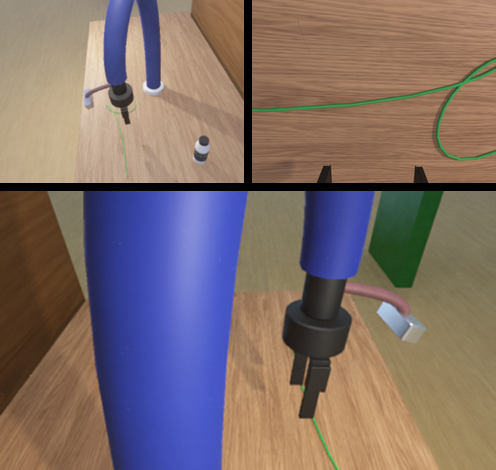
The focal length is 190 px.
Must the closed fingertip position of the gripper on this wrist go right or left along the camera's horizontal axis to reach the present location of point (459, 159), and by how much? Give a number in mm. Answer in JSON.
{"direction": "right", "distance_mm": 103}

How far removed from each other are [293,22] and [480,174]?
0.915 ft

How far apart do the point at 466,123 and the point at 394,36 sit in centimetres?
12.8

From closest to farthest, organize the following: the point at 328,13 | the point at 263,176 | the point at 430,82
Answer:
the point at 328,13 < the point at 430,82 < the point at 263,176

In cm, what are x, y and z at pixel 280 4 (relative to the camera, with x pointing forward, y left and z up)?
(15.5, 7.6, 7.1)

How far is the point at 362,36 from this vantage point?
6.67 inches

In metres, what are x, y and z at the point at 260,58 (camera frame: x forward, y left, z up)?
(0.168, 0.101, 0.030)

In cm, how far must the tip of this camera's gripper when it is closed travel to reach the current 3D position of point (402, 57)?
10.7

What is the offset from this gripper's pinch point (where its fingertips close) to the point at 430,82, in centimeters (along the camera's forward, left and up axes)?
(5.0, -5.8, 7.2)

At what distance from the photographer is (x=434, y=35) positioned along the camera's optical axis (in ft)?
0.575

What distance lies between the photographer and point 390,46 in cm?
17.5

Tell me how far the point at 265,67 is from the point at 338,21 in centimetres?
7.8

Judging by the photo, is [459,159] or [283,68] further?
[459,159]

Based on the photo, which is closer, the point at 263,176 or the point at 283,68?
the point at 283,68

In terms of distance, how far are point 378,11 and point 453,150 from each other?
0.179 meters

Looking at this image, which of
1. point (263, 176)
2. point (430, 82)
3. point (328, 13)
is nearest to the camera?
point (328, 13)

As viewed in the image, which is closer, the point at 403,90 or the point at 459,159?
the point at 403,90

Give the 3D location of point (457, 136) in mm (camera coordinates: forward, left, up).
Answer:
(219, -96, -52)

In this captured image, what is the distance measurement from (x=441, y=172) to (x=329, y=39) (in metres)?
0.204

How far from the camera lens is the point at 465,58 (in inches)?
7.31

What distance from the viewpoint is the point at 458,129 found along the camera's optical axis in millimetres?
215

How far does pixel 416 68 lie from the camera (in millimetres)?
185

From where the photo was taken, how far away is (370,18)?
0.164 metres

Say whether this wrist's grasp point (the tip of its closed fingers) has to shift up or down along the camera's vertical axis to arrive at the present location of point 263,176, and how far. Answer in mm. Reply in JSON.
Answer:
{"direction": "down", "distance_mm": 32}

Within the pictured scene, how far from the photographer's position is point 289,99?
18.4cm

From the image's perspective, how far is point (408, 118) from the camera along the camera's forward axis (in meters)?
0.204
